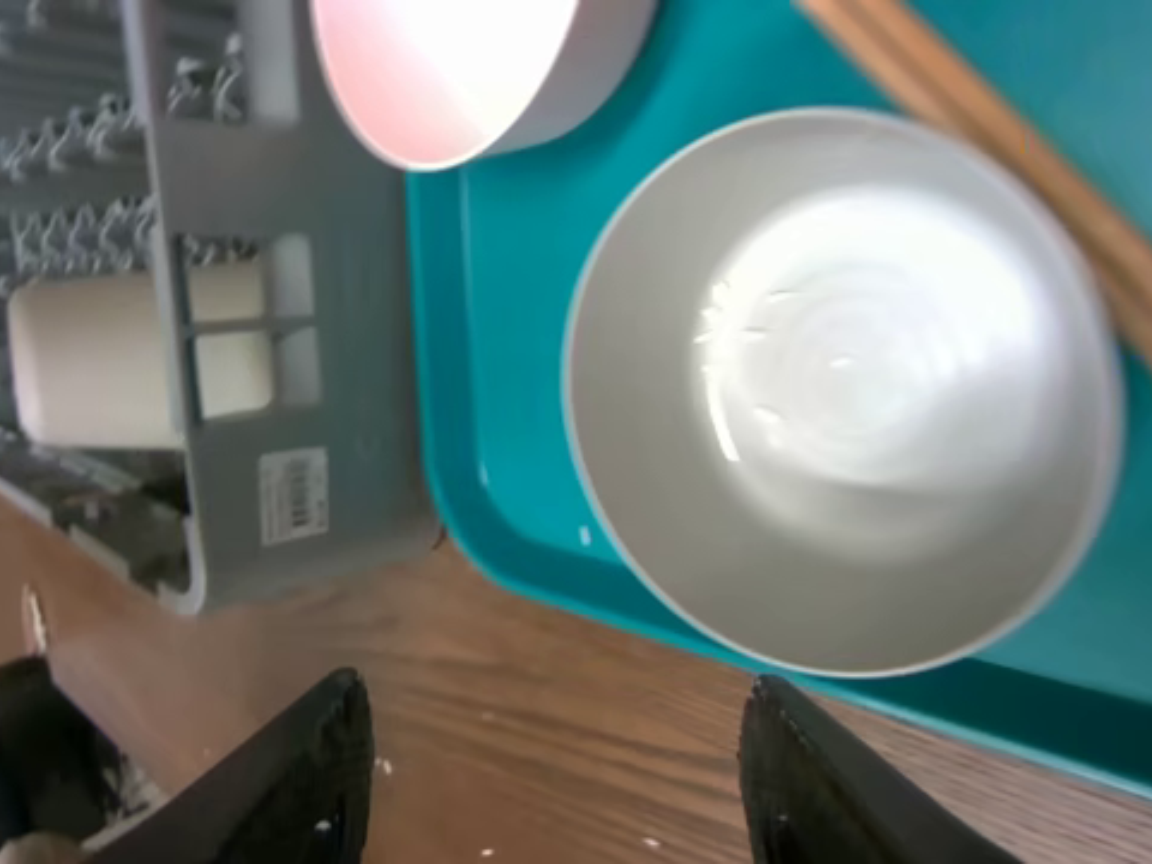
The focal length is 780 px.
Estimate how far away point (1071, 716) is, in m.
0.177
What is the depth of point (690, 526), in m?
0.214
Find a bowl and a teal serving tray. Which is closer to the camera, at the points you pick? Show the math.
Bowl: at (843, 394), depth ≈ 20.3 cm
Teal serving tray: at (1148, 687), depth ≈ 17.2 cm
Depths: 17.2 < 20.3
Closer: teal serving tray
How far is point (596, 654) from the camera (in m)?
0.289
